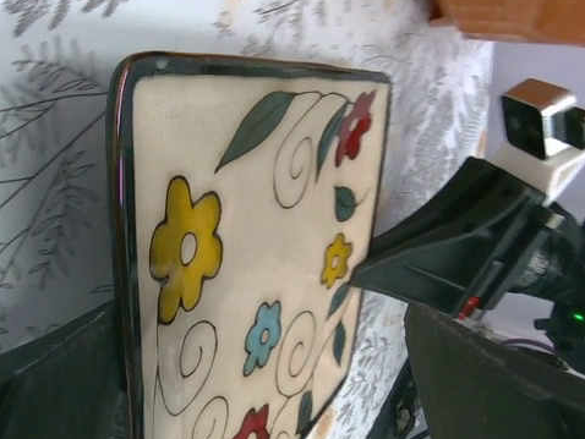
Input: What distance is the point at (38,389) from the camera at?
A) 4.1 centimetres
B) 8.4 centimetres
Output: B) 8.4 centimetres
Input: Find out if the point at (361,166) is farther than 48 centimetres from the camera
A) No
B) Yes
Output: A) No
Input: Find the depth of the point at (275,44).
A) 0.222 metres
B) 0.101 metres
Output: A) 0.222 metres
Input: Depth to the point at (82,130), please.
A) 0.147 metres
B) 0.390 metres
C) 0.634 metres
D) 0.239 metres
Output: A) 0.147 metres
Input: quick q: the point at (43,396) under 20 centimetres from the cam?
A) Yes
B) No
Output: A) Yes
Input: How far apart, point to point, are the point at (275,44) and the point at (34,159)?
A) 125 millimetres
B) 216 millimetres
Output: A) 125 millimetres
